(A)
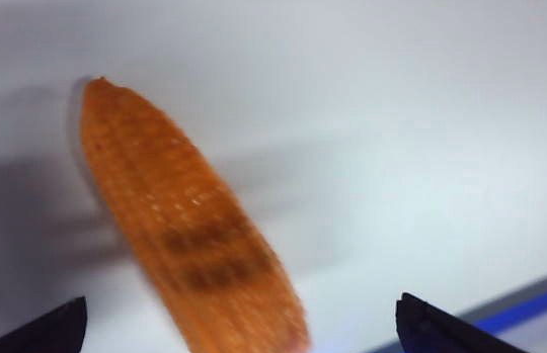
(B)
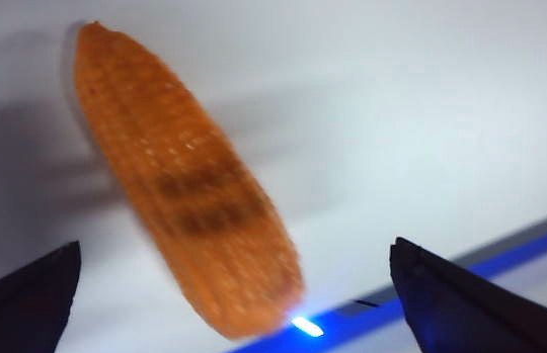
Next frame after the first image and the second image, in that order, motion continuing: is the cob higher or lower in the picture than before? higher
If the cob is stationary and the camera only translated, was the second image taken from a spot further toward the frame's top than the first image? no
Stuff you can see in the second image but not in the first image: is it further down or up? down
